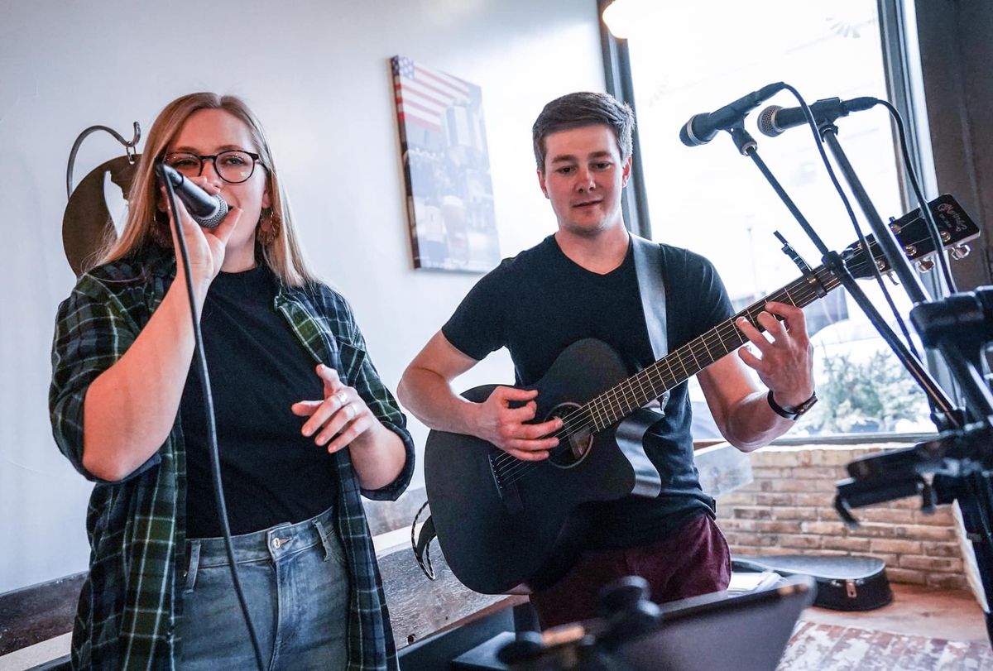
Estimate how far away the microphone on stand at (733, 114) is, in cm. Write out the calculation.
Edge pixels: (679, 133), (786, 87)
Actual size ≈ 20.2 cm
Apparent size = sqrt((786 - 679)^2 + (133 - 87)^2) = 116 px
Focal length ≈ 720 px
Depth = focal length * actual size / apparent size = 720 * 20.2 / 116 = 125.4 cm
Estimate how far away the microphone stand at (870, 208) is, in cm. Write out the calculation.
Edge pixels: (825, 132), (922, 302)
Actual size ≈ 26.4 cm
Apparent size = sqrt((922 - 825)^2 + (302 - 132)^2) = 196 px
Depth = focal length * actual size / apparent size = 720 * 26.4 / 196 = 97.0 cm
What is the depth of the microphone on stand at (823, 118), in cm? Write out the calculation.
Edge pixels: (757, 117), (883, 100)
Actual size ≈ 20.0 cm
Apparent size = sqrt((883 - 757)^2 + (117 - 100)^2) = 127 px
Depth = focal length * actual size / apparent size = 720 * 20.0 / 127 = 113.4 cm
